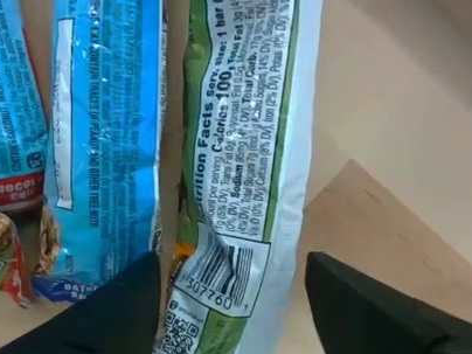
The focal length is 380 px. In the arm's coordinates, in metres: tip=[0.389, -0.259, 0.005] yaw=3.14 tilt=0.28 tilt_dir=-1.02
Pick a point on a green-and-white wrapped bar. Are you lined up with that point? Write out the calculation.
Green-and-white wrapped bar: pixel (237, 210)
Spot straight below the gripper: (242, 272)
Gap right in the picture ≈ 0.000 m
Gap up in the picture ≈ 0.019 m
Picture right, in the arm's axes = (cos(yaw), sin(yaw)) = (cos(3.14), sin(3.14)) = (-1.000, 0.002)
Picture up, in the arm's axes = (-sin(yaw), cos(yaw)) = (-0.002, -1.000)
Move = gap right × picture right + gap up × picture up = 0.000 × (-1.000, 0.002) + 0.019 × (-0.002, -1.000) = (0.000, -0.019) m
Target = tip + move = (0.389, -0.259) + (0.000, -0.019) = (0.389, -0.278) m
Length of the move = √(0.000² + (-0.019)²) = 0.019 m
Lined up (within 0.02 m)? 0.019 < 0.02, so yes
